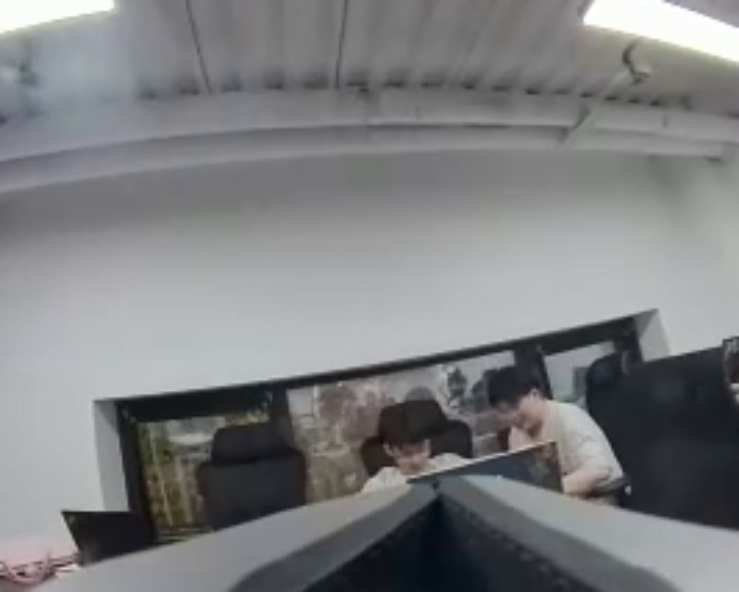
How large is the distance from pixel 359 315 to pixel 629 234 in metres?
1.999

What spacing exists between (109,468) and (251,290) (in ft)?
3.979

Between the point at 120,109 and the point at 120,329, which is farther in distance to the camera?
the point at 120,329

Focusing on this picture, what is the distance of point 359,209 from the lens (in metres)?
2.394

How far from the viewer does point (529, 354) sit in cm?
252.0

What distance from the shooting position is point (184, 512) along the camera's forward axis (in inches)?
84.44

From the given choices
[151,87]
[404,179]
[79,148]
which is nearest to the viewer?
[79,148]

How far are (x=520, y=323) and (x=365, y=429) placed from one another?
109.8 centimetres

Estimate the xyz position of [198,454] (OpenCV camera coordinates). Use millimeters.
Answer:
(-958, 887, 2205)

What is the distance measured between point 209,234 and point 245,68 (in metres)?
0.914

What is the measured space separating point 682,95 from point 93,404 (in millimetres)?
4326

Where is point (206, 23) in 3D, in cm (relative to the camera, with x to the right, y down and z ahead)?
(-76.1, -123.0, 164.3)

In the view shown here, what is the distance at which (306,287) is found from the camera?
2.258m

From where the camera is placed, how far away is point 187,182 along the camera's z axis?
2.288 m

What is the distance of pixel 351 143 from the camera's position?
1.949 m

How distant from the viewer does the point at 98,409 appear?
198.8cm

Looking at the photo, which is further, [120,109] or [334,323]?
[334,323]

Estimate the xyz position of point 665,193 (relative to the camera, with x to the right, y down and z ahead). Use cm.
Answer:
(232.4, -79.9, 277.9)

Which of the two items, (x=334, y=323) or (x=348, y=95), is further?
(x=334, y=323)

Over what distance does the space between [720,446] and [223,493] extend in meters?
1.815

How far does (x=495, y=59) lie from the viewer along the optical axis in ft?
6.965

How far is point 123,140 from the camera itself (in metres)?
1.640

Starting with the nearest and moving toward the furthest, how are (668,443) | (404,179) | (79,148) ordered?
1. (668,443)
2. (79,148)
3. (404,179)
